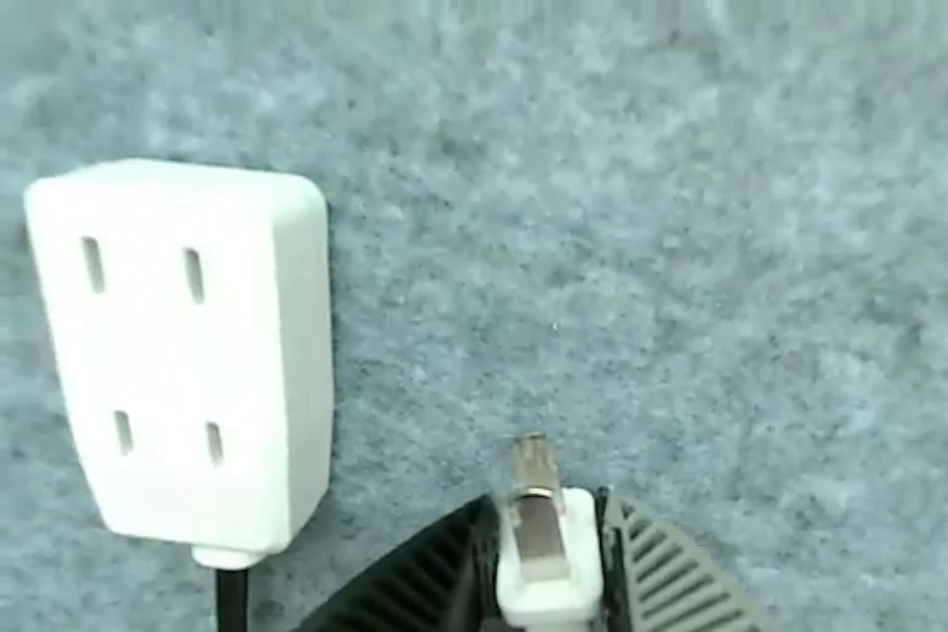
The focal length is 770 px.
the white rectangular outlet block located at (180, 352) overall length ... 5.1 cm.
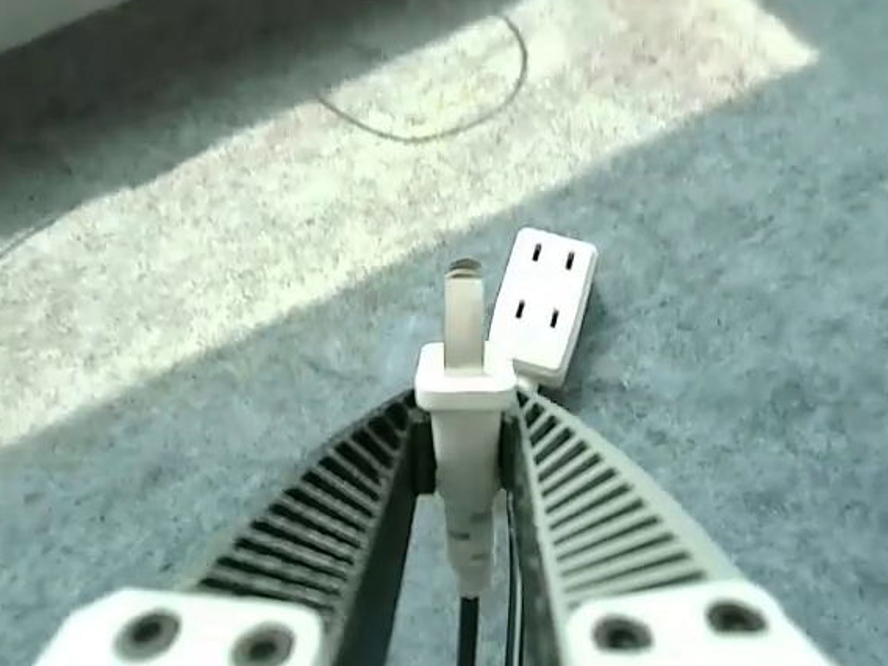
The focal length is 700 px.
the white rectangular outlet socket located at (543, 308) overall length ... 5.0 cm.
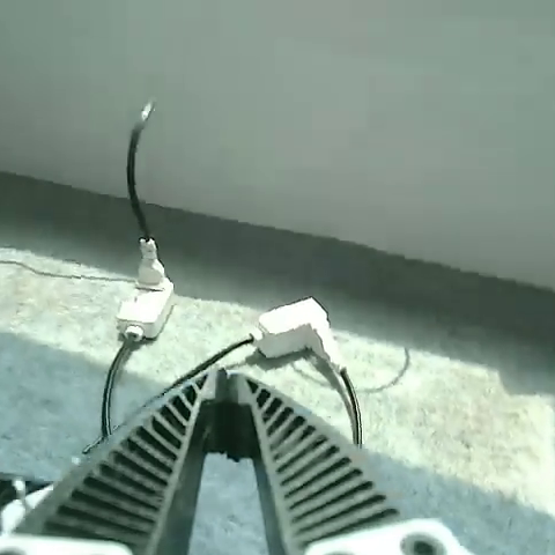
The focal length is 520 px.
the white outlet socket located at (294, 327) overall length ... 5.2 cm.
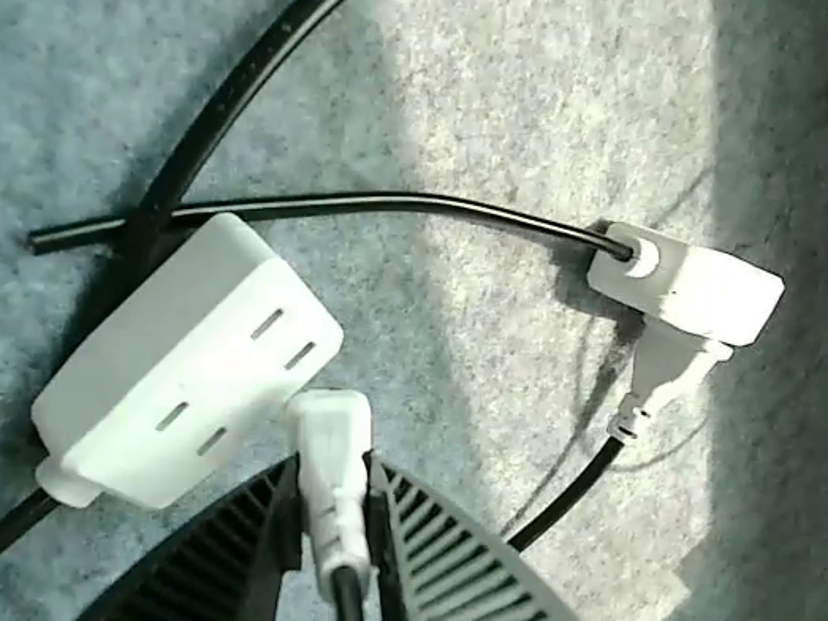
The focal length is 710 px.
the white outlet block located at (171, 373) overall length ... 5.9 cm.
